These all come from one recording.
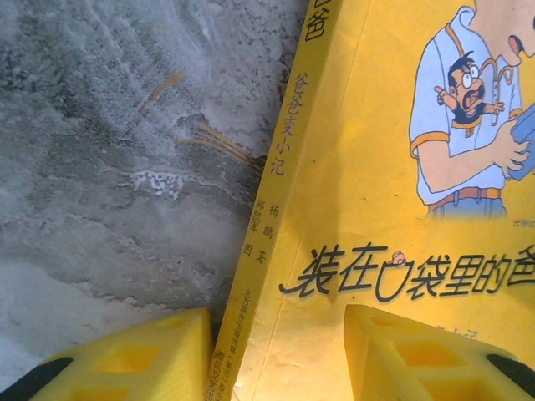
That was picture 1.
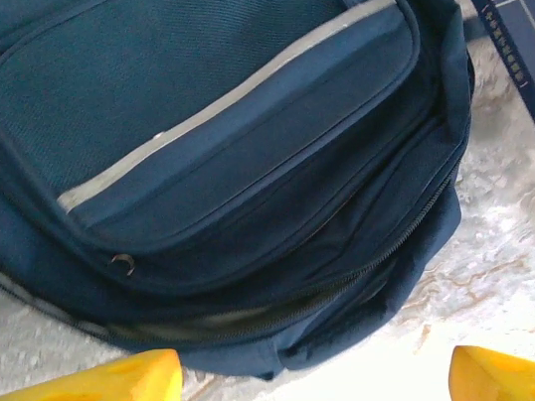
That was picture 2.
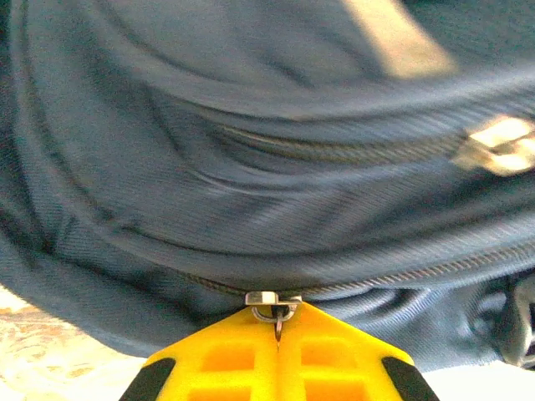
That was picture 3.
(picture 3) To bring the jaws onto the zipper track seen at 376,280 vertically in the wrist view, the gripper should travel 1.1 cm up.
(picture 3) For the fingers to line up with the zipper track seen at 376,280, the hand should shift 2.9 cm right.
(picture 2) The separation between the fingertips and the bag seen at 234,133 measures 15.6 cm.
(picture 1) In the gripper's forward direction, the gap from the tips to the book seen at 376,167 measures 1.5 cm.
